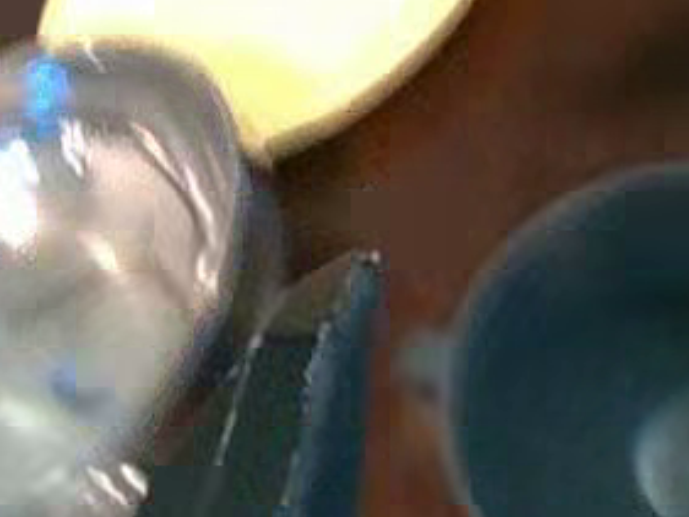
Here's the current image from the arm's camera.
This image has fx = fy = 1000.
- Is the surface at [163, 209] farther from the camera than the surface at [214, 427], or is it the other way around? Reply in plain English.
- the surface at [163, 209]
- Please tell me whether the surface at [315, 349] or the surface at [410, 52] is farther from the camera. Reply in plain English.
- The surface at [410, 52], by depth.
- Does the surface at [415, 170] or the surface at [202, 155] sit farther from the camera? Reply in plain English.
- The surface at [415, 170], I'd say.
